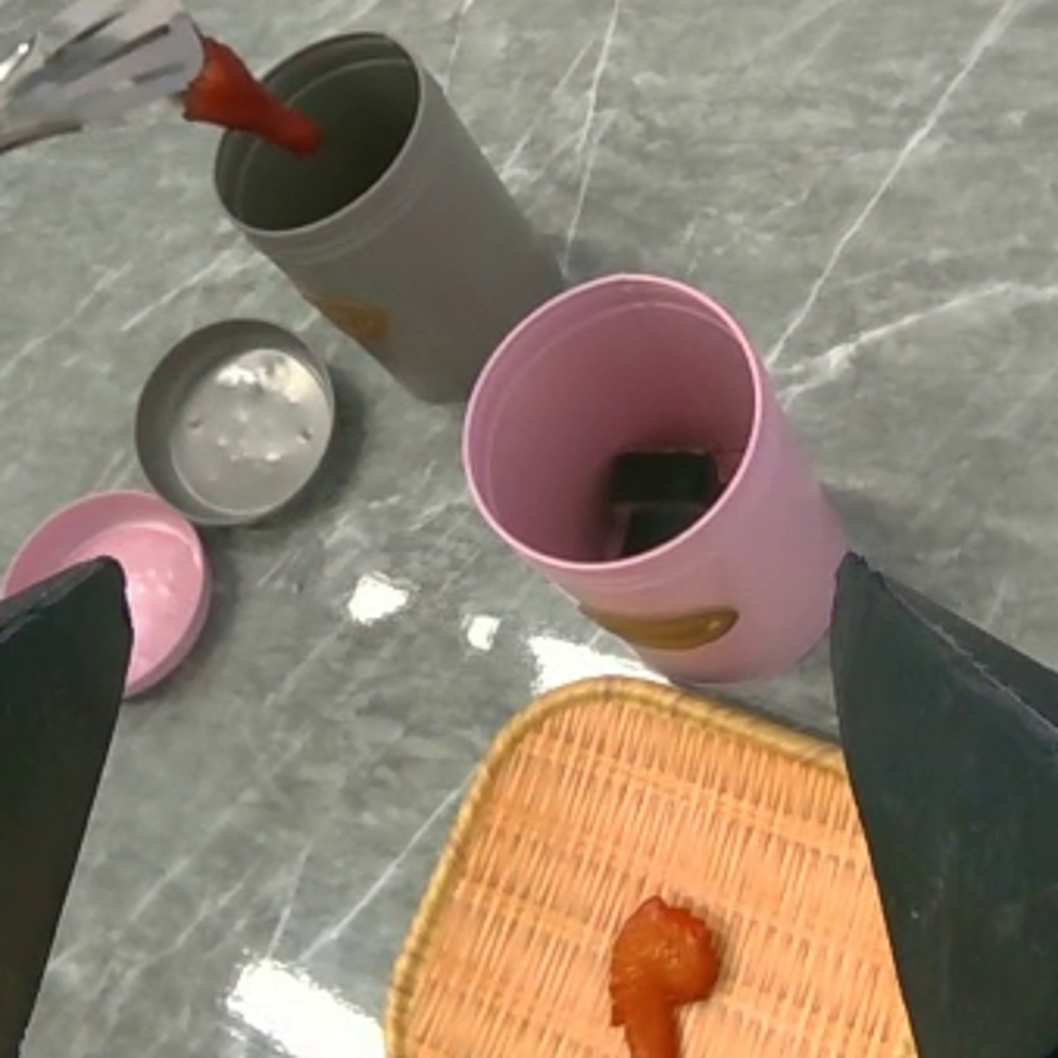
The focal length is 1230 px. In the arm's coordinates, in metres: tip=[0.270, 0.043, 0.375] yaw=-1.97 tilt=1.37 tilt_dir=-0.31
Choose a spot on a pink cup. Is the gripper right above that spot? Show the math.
Pink cup: pixel (628, 363)
Going straight down, the gripper lands at: (896, 912)
Offset right in the image ≈ -0.061 m
Offset up in the image ≈ 0.188 m
Image right, in the arm's axes = (cos(yaw), sin(yaw)) = (cos(-1.97), sin(-1.97)) = (-0.389, -0.921)
Image up, in the arm's axes = (-sin(yaw), cos(yaw)) = (0.921, -0.389)
Move = offset right × image right + offset up × image up = -0.061 × (-0.389, -0.921) + 0.188 × (0.921, -0.389) = (0.197, -0.017) m
New position = tip + move = (0.270, 0.043) + (0.197, -0.017) = (0.467, 0.026) m
Distance to move = √(0.197² + (-0.017)²) = 0.198 m
Lined up (within 0.02 m)? 0.198 ≥ 0.02, so no
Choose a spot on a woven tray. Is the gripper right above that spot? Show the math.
Woven tray: pixel (628, 788)
Going straight down, the gripper lands at: (896, 912)
Offset right in the image ≈ -0.096 m
Offset up in the image ≈ 0.048 m
Image right, in the arm's axes = (cos(yaw), sin(yaw)) = (cos(-1.97), sin(-1.97)) = (-0.389, -0.921)
Image up, in the arm's axes = (-sin(yaw), cos(yaw)) = (0.921, -0.389)
Move = offset right × image right + offset up × image up = -0.096 × (-0.389, -0.921) + 0.048 × (0.921, -0.389) = (0.082, 0.070) m
New position = tip + move = (0.270, 0.043) + (0.082, 0.070) = (0.352, 0.113) m
Distance to move = √(0.082² + 0.070²) = 0.108 m
Lined up (within 0.02 m)? 0.108 ≥ 0.02, so no
